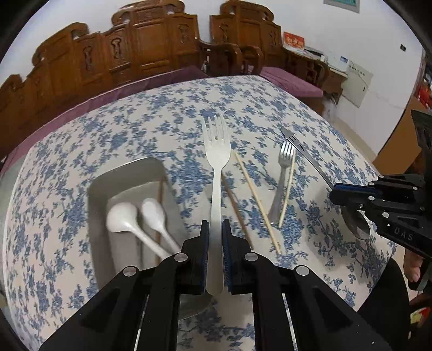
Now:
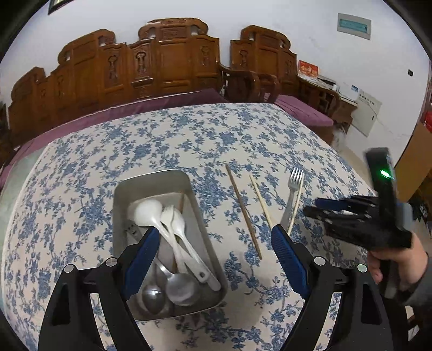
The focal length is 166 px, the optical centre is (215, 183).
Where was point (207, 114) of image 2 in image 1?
[186, 92]
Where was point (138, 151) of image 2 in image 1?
[115, 140]
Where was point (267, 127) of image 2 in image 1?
[252, 100]
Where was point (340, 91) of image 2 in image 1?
[328, 61]
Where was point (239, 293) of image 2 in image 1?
hidden
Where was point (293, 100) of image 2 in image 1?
[280, 71]
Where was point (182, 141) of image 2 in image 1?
[160, 124]
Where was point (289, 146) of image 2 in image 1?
[278, 118]
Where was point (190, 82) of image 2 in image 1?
[170, 61]
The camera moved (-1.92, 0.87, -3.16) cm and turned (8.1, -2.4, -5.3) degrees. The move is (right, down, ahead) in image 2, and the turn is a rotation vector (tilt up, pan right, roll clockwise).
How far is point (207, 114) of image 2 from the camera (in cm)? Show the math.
Same point in image 1: (186, 92)
Lens distortion: too large to triangulate
Depth ≈ 55.4 cm
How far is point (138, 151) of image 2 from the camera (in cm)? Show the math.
Same point in image 1: (115, 140)
Lens distortion: too large to triangulate
Depth ≈ 38.5 cm
